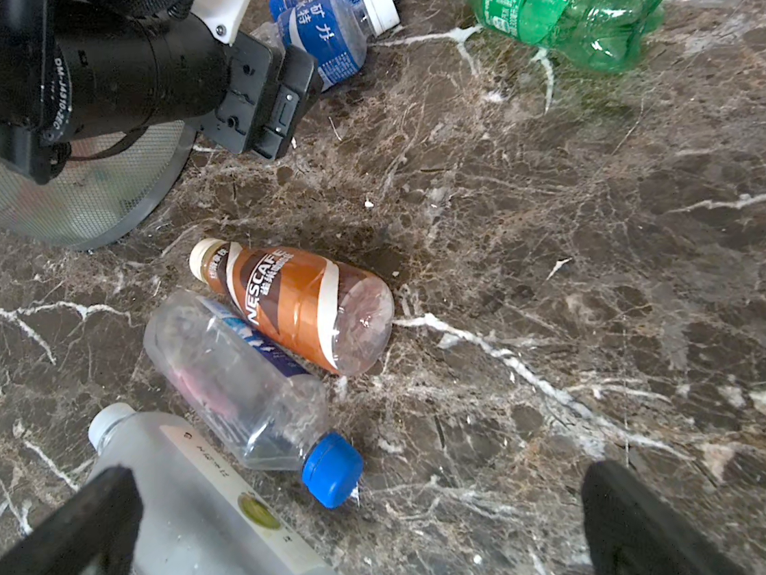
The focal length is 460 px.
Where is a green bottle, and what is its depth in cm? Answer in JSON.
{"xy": [569, 0], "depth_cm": 28.1}
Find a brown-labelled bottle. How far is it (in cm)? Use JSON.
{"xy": [317, 303], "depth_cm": 25.3}
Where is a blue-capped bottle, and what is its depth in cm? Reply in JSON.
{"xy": [253, 394], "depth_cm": 25.9}
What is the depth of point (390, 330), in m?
0.283
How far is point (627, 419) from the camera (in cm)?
23.6
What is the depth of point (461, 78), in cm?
35.3
